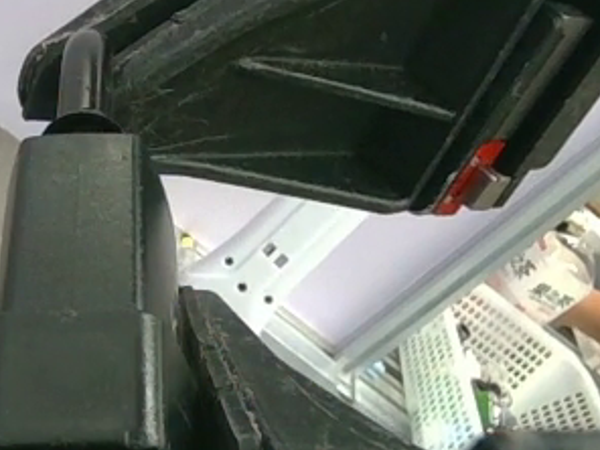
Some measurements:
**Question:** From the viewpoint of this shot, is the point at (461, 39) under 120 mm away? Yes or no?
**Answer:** No

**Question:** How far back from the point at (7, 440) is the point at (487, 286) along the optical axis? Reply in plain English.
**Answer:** Estimated 1041 mm.

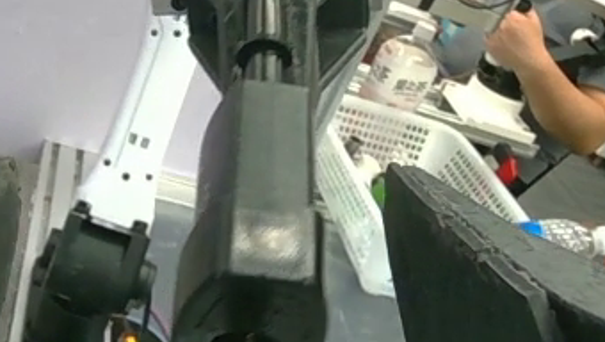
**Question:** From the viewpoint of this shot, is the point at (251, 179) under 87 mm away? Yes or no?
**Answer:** No

